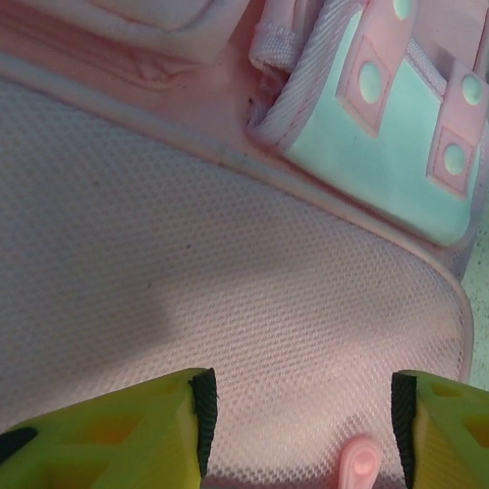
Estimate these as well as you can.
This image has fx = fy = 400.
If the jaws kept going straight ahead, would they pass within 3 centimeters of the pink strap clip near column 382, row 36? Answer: Nope.
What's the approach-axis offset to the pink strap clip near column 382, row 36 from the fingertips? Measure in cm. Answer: Approximately 8.4 centimeters.
